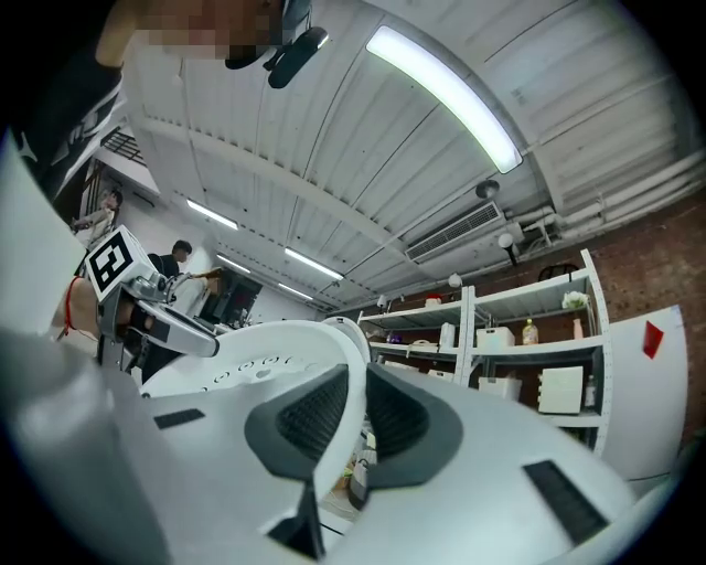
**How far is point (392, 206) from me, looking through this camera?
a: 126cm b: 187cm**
b

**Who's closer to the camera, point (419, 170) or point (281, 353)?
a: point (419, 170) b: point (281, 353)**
b

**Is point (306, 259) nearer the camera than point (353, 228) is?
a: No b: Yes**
a

